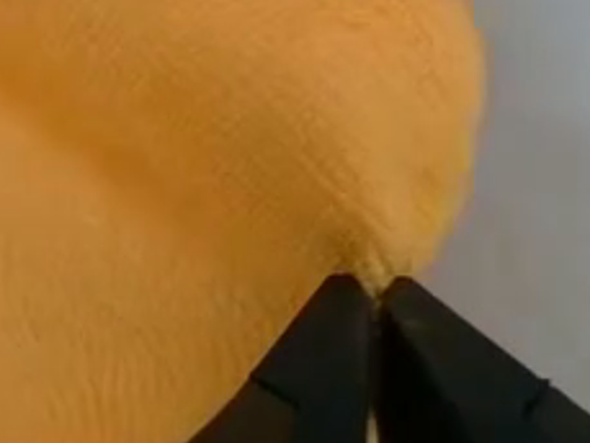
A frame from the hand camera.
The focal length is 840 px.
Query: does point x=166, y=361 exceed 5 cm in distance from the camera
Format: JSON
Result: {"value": true}
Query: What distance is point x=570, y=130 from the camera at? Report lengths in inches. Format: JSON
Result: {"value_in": 6.3}
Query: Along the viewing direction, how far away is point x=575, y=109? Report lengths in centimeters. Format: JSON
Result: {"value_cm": 16.0}
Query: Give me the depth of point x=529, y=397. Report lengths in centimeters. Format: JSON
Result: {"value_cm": 7.1}
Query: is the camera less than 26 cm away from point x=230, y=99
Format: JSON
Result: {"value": true}
